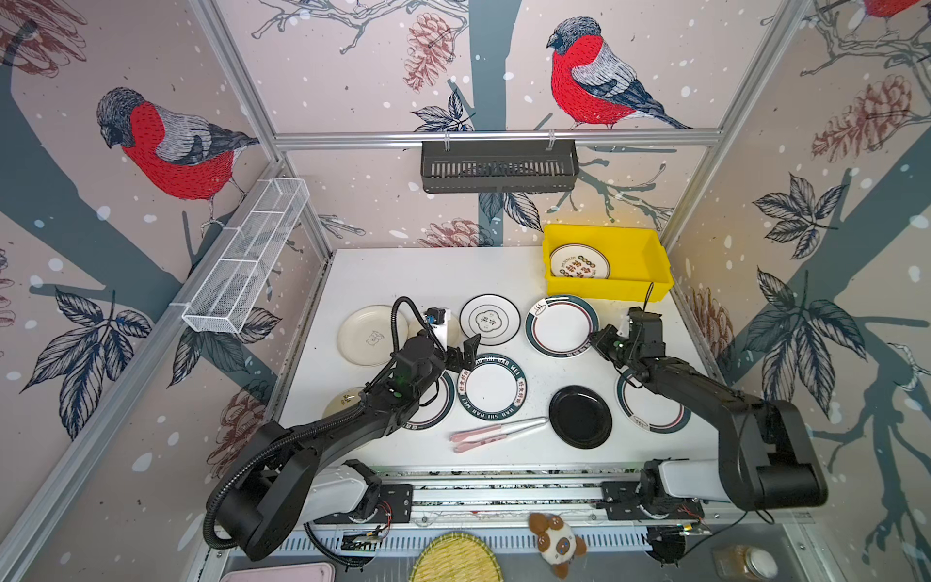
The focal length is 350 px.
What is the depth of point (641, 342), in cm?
71.8
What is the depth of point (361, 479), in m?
0.628
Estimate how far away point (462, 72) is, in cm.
87.5
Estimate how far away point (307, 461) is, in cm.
42.8
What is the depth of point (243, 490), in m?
0.426
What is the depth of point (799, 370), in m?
0.733
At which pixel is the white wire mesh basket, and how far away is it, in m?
(248, 248), 0.822 m
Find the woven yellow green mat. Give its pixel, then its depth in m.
(451, 551), 0.681 m
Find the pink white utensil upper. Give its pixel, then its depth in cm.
(455, 437), 82.1 cm
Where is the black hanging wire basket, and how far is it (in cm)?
(448, 170), 96.7 cm
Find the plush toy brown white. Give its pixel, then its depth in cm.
(556, 542), 67.1 cm
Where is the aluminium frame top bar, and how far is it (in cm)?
(418, 143), 94.4 cm
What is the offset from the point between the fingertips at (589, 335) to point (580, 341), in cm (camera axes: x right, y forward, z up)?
-2.2, 1.3, -1.9
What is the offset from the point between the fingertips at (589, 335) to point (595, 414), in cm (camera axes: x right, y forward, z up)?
-0.8, -6.9, -18.4
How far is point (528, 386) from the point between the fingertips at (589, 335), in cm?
21.1
